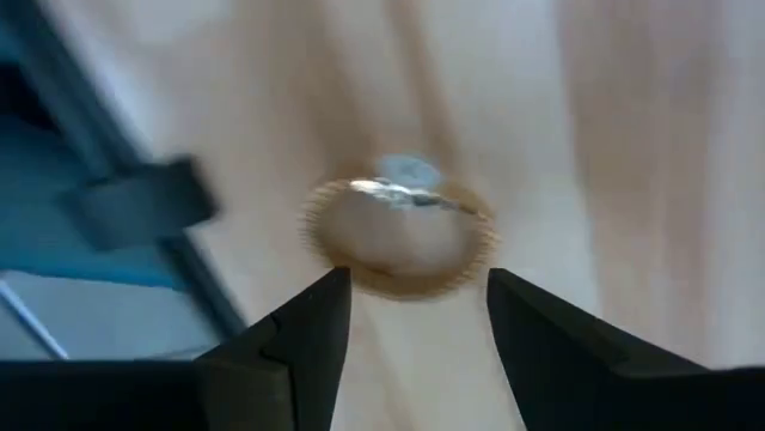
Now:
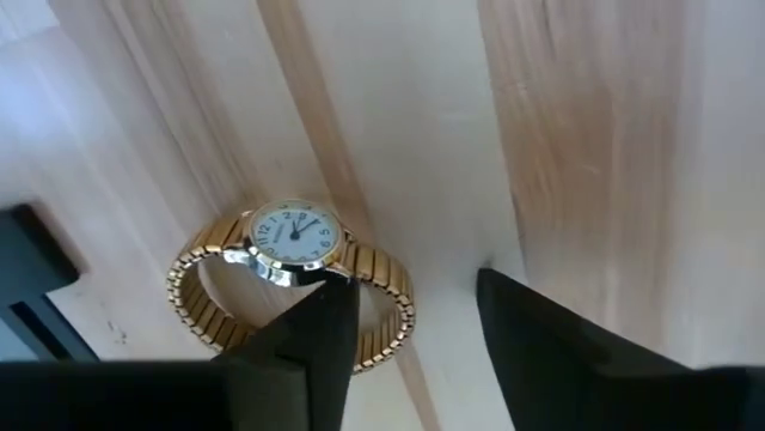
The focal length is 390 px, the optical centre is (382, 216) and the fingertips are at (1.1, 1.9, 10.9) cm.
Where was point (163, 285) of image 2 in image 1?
[296, 216]
